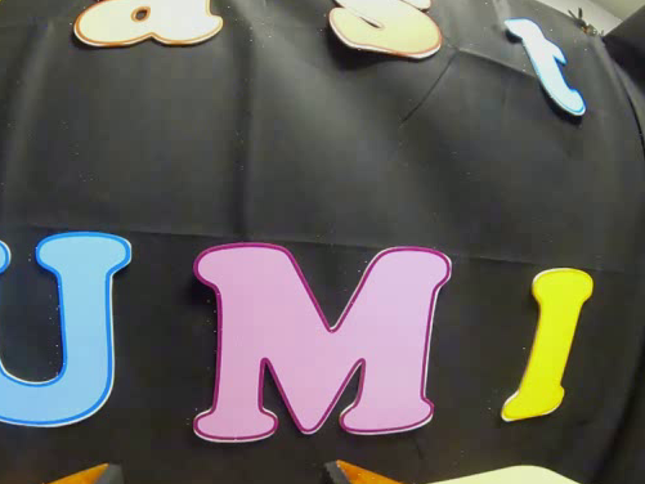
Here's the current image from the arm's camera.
**Question:** Are the camera and the booth wall at (x=213, y=171) separated by more than 0.8 m? Write 1 for yes and 0 for no.
**Answer:** 0

**Question:** Are the camera and the surface at (x=443, y=395) separated by more than 0.8 m? Write 1 for yes and 0 for no.
**Answer:** 0

**Question:** Are the camera and the surface at (x=465, y=460) separated by more than 0.4 m? Write 1 for yes and 0 for no.
**Answer:** 1

**Question:** Are the camera and the surface at (x=268, y=418) separated by more than 0.2 m? Write 1 for yes and 0 for no.
**Answer:** 1

